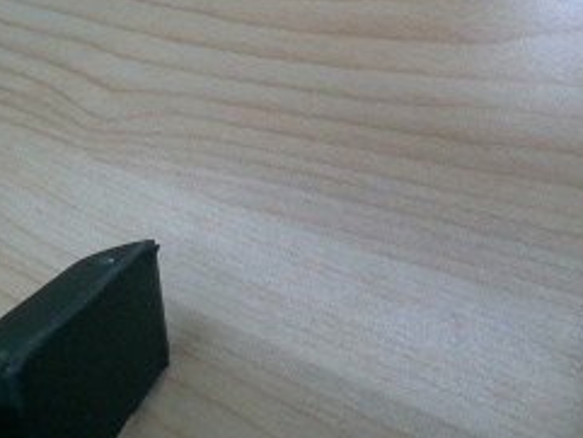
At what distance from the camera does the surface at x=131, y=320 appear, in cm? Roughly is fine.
About 8 centimeters
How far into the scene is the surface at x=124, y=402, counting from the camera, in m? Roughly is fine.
About 0.08 meters
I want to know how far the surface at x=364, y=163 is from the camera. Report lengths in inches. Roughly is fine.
About 5 inches
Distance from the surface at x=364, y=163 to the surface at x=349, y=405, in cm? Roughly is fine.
About 5 centimeters
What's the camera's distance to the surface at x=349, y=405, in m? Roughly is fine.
About 0.09 meters
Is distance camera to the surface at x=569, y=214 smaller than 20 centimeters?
Yes
